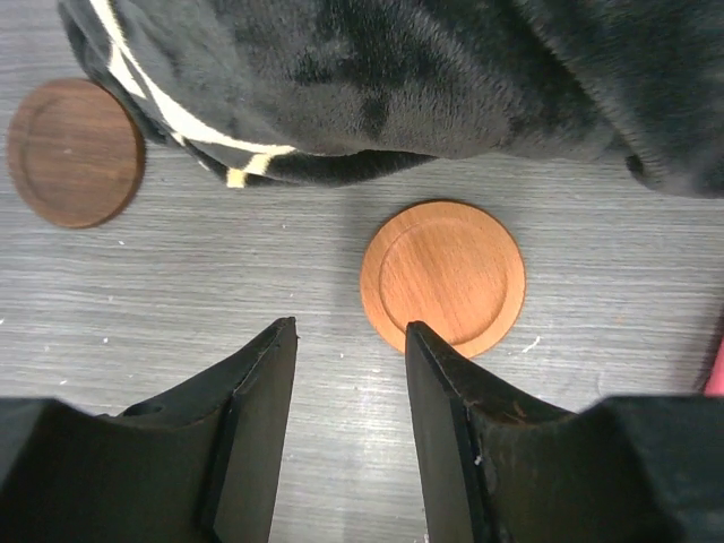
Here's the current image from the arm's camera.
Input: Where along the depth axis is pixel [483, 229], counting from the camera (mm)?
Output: approximately 238 mm
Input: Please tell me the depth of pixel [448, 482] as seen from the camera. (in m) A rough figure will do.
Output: approximately 0.08 m
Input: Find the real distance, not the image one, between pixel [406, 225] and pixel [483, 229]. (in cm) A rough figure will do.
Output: approximately 4 cm
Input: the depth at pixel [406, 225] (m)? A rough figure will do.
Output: approximately 0.24 m
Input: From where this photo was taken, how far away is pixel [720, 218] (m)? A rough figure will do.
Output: approximately 0.23 m
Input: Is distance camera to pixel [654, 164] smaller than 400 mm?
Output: yes
